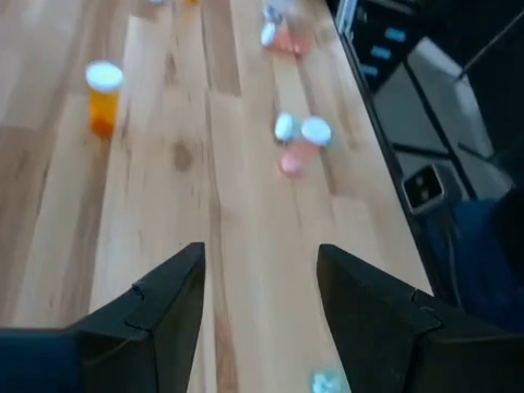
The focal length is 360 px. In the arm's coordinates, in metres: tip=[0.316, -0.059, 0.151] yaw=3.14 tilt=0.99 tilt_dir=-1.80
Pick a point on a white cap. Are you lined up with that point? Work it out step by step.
White cap: pixel (104, 72)
Spot straight below the gripper: (172, 360)
Offset right in the picture: about -0.085 m
Offset up in the picture: about 0.190 m
Picture right, in the arm's axes = (cos(yaw), sin(yaw)) = (cos(3.14), sin(3.14)) = (-1.000, 0.002)
Picture up, in the arm's axes = (-sin(yaw), cos(yaw)) = (-0.002, -1.000)
Move = offset right * picture right + offset up * picture up = -0.085 * (-1.000, 0.002) + 0.190 * (-0.002, -1.000) = (0.085, -0.190) m
Goal = tip + move = (0.316, -0.059) + (0.085, -0.190) = (0.401, -0.249) m
Distance to move = sqrt(0.085^2 + (-0.190)^2) = 0.208 m
Lined up (within 0.02 m)? 0.208 >= 0.02, so no
